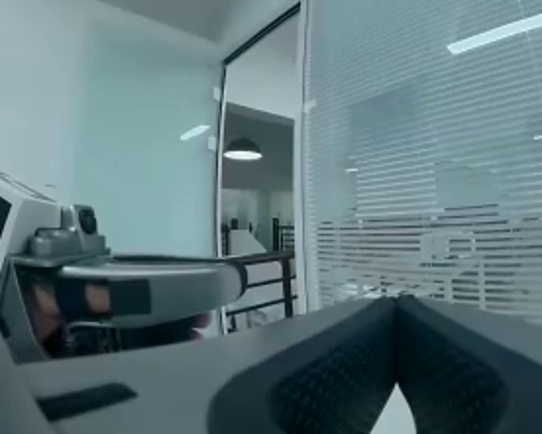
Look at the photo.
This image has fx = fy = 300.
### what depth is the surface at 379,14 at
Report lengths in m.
The camera is 0.817m from the surface at 379,14.

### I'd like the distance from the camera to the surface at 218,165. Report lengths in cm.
The surface at 218,165 sits about 190.9cm away.

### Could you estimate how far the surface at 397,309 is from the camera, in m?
The camera is 0.105m from the surface at 397,309.

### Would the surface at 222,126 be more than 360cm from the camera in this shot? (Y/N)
N

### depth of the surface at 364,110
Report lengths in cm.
I'd estimate 90.5cm.

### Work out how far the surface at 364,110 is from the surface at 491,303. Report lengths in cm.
Estimated: 70.0cm.

